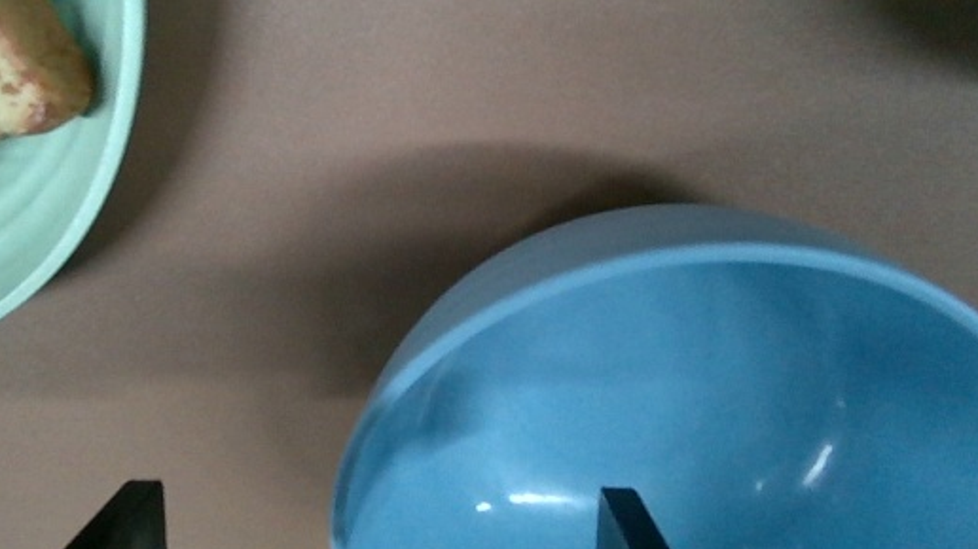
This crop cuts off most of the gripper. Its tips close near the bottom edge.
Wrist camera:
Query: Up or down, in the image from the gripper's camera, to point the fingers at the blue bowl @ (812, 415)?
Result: up
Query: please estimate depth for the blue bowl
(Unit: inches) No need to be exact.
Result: 7
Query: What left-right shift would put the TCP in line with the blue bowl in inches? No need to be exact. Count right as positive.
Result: 4
